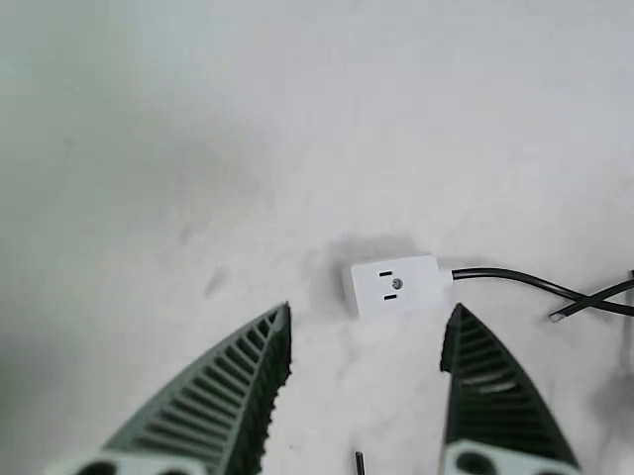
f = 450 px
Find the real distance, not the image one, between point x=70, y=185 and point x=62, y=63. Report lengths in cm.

7.6cm

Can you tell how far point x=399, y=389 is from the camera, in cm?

24.4cm

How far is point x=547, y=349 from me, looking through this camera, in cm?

26.0cm

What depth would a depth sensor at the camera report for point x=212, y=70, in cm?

27.3cm

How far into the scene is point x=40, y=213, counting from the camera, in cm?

24.0cm

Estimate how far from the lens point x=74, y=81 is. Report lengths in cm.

26.0cm

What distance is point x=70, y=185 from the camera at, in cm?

24.6cm

